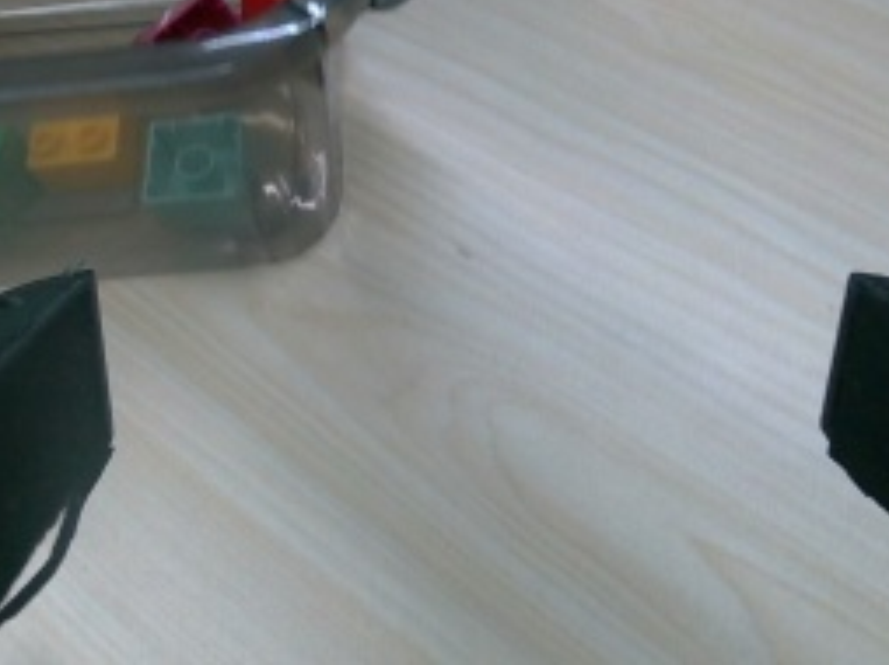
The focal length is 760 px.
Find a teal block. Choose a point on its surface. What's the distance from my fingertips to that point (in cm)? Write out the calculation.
Where the fingertips would meet: pixel (457, 288), depth ~ 11.2 cm
Teal block: pixel (194, 190), depth ~ 20.2 cm
Forward = object depth - fingertip depth = 20.2 - 11.2 = 9.0 cm
Right of the fingertips ~ -6.3 cm
Down from the fingertips ~ -2.1 cm
Distance = sqrt(forward**2 + right**2 + down**2) = sqrt(9.0**2 + (-6.3)**2 + (-2.1)**2) = 11.2 cm
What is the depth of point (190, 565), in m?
0.227
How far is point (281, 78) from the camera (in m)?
0.148
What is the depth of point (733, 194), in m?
0.271
